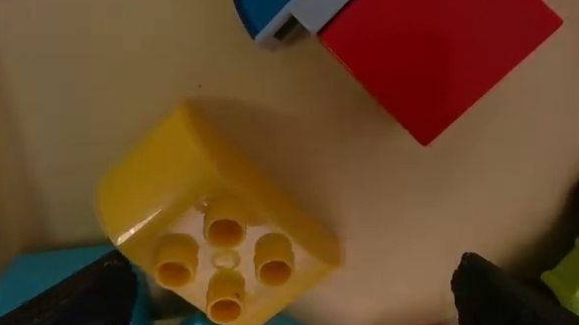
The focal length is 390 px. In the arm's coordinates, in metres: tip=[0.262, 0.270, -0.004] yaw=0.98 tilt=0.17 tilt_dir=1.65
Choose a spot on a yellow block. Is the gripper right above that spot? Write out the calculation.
Yellow block: pixel (194, 214)
Spot straight below the gripper: (291, 272)
Gap right in the picture ≈ -0.023 m
Gap up in the picture ≈ 0.017 m
Picture right, in the arm's axes = (cos(yaw), sin(yaw)) = (cos(0.98), sin(0.98)) = (0.557, 0.830)
Picture up, in the arm's axes = (-sin(yaw), cos(yaw)) = (-0.830, 0.557)
Move = gap right · picture right + gap up · picture up = -0.023 · (0.557, 0.830) + 0.017 · (-0.830, 0.557) = (-0.027, -0.010) m
Goal = tip + move = (0.262, 0.270) + (-0.027, -0.010) = (0.235, 0.260) m
Distance to move = √((-0.027)² + (-0.010)²) = 0.029 m
Lined up (within 0.02 m)? 0.029 ≥ 0.02, so no
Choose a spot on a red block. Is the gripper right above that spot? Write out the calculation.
Red block: pixel (445, 21)
Spot straight below the gripper: (291, 272)
Gap right in the picture ≈ 0.028 m
Gap up in the picture ≈ 0.060 m
Picture right, in the arm's axes = (cos(yaw), sin(yaw)) = (cos(0.98), sin(0.98)) = (0.557, 0.830)
Picture up, in the arm's axes = (-sin(yaw), cos(yaw)) = (-0.830, 0.557)
Move = gap right · picture right + gap up · picture up = 0.028 · (0.557, 0.830) + 0.060 · (-0.830, 0.557) = (-0.034, 0.057) m
Goal = tip + move = (0.262, 0.270) + (-0.034, 0.057) = (0.228, 0.327) m
Distance to move = √((-0.034)² + 0.057²) = 0.066 m
Lined up (within 0.02 m)? 0.066 ≥ 0.02, so no
